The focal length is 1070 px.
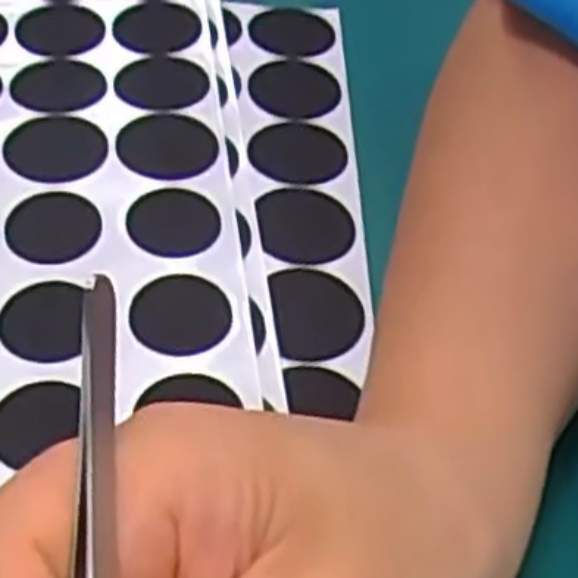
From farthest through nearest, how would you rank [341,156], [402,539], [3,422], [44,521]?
[341,156] > [3,422] > [402,539] > [44,521]

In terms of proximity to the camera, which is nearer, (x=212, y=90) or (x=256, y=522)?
(x=256, y=522)

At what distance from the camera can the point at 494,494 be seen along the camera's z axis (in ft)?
0.744

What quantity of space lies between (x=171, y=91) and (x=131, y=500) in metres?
0.224

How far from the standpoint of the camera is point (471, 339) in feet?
0.847

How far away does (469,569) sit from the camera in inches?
8.21

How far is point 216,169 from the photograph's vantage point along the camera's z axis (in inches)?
14.14

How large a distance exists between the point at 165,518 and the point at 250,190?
186 mm

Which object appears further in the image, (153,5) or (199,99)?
(153,5)

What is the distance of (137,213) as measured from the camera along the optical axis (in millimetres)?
341

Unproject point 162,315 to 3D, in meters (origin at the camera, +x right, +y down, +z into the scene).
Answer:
(-0.038, 0.008, 0.318)

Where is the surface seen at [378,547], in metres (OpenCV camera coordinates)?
(0.016, 0.045, 0.194)

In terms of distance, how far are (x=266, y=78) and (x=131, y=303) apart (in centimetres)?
12.5

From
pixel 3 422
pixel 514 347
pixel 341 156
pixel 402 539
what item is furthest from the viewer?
pixel 341 156

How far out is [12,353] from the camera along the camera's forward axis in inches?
11.83

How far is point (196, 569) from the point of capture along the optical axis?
0.624 feet

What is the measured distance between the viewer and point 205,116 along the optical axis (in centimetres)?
38.0

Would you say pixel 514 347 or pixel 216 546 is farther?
pixel 514 347

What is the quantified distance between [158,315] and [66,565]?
14.9 cm

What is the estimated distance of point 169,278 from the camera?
0.324 meters

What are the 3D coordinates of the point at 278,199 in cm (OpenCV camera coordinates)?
(-0.3, -3.0, 35.8)

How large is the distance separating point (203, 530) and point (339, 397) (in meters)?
0.128

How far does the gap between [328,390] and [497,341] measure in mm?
69
